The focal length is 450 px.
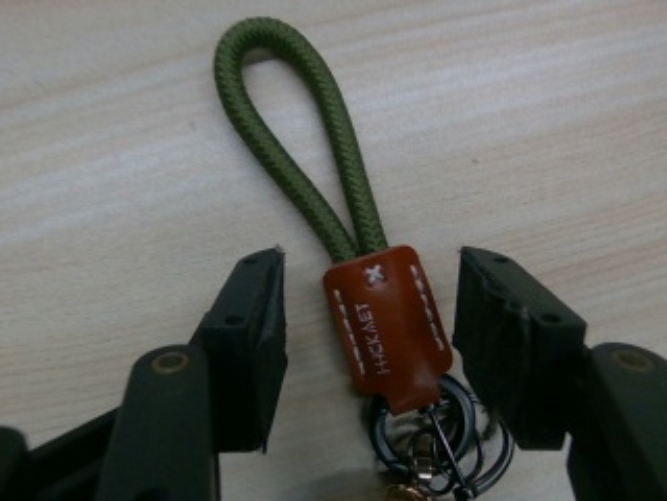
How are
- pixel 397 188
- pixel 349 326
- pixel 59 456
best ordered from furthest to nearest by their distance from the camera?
pixel 397 188 > pixel 349 326 > pixel 59 456

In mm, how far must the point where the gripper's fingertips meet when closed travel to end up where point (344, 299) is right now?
16

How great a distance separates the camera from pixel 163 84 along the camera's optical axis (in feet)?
0.48

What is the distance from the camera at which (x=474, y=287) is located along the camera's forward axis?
0.302ft

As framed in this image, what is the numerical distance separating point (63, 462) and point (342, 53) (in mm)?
135

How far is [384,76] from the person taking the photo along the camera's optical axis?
0.15 meters

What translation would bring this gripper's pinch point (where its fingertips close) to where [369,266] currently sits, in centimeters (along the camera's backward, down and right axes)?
(-1.2, -0.3, 0.0)

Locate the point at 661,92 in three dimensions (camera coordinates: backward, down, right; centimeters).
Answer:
(-15.6, -5.5, 11.5)

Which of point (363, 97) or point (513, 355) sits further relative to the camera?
point (363, 97)

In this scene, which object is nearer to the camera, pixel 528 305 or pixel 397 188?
pixel 528 305

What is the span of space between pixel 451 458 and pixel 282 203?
91 mm

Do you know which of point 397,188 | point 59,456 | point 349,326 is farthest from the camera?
point 397,188

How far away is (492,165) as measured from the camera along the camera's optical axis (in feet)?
0.49

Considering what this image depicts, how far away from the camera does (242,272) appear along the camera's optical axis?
3.60 inches

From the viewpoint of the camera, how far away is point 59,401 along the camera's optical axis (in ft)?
0.44

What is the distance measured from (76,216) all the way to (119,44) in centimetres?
5.7

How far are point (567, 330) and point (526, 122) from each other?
0.10 metres

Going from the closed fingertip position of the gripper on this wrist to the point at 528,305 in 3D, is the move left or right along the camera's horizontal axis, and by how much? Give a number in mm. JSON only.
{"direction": "right", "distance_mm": 22}

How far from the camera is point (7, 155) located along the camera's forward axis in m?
0.14

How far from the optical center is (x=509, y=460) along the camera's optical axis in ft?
0.44

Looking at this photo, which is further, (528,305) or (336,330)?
(336,330)

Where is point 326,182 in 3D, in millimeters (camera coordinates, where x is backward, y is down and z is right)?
(-146, -22, -2)

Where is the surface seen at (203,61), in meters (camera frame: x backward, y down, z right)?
(-0.147, -0.061, -0.042)

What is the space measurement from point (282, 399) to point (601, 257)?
0.11m

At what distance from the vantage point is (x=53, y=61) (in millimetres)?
143

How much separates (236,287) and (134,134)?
0.09 m

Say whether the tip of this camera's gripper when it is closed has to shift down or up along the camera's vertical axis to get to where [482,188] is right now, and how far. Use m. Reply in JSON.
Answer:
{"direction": "up", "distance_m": 0.028}
